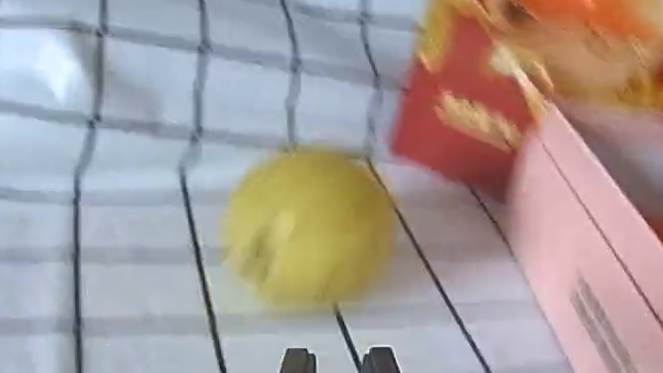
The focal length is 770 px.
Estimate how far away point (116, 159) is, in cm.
31.6
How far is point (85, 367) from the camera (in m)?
0.234
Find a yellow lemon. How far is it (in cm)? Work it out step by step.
Pixel: (310, 227)
Edge pixels: (220, 229), (393, 229)
Size in the image = 393 - 220 = 173 px
Actual size ≈ 6.2 cm
Depth = focal length × actual size / size in the image = 770 × 6.2 / 173 = 27.6 cm
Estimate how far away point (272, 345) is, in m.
0.260
